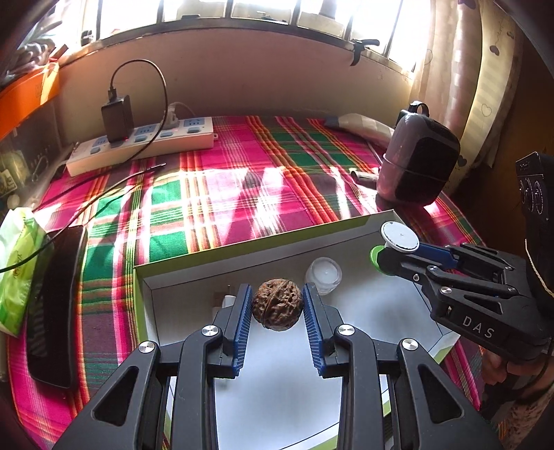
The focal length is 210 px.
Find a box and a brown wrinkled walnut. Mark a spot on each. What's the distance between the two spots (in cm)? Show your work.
Box: at (277, 403), depth ≈ 10.9 cm
Brown wrinkled walnut: at (277, 303), depth ≈ 10.6 cm
Offset across the image ≈ 7.6 cm
Depth offset = 10.9 − 10.6 = 0.3 cm
Distance = √(offset across the image² + depth offset²) = √(7.6² + 0.3²) = 7.6 cm
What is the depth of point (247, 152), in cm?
28.9
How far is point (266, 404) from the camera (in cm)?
10.7
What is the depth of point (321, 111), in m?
0.458
